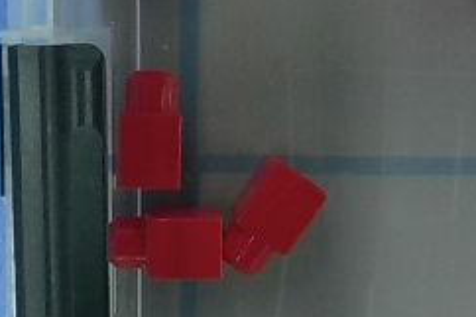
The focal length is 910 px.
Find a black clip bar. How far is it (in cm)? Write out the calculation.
Location: (59, 288)
Edge pixels: (13, 294), (108, 291)
Size in pixels = √((108 − 13)² + (294 − 291)²) = 95 px
Physical size ≈ 3.3 cm
Distance = focal length × physical size ÷ size in pixels = 910 × 3.3 ÷ 95 = 31.6 cm
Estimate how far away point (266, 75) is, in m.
0.472
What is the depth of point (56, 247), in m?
0.303
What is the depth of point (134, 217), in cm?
45.5
